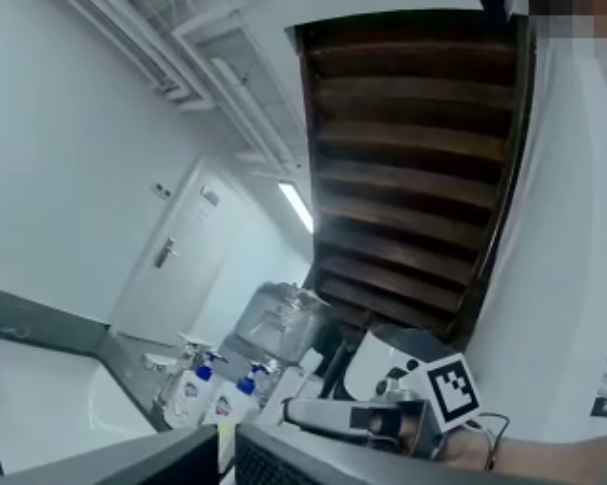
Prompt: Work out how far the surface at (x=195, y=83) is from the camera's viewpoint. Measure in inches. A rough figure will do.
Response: 83

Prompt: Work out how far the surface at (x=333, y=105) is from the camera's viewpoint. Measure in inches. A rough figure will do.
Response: 76

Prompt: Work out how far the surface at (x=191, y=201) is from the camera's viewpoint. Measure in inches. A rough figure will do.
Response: 112

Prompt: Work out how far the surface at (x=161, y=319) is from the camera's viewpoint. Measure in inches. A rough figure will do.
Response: 111

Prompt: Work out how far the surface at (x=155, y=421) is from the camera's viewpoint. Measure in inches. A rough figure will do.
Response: 17

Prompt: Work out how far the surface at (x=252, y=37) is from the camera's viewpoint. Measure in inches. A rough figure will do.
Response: 66

